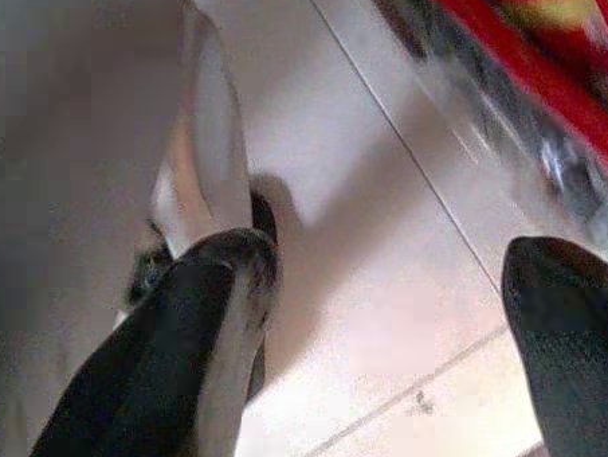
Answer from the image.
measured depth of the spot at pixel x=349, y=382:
57.4 centimeters
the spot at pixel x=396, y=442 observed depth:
57.0 centimeters
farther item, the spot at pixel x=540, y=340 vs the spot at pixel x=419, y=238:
the spot at pixel x=419, y=238
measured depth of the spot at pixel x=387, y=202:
55.9 centimeters
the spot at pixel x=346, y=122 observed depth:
55.5 centimeters
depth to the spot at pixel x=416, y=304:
56.4 centimeters
